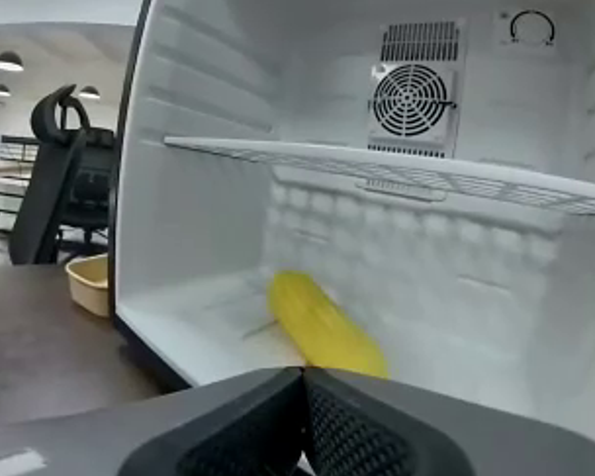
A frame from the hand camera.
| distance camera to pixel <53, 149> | 70 cm |
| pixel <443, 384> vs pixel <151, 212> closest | pixel <443, 384> |
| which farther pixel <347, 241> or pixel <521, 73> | pixel <347, 241> |
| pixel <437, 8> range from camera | 26 cm |
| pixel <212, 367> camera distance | 22 cm |
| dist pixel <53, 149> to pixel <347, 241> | 88 cm |
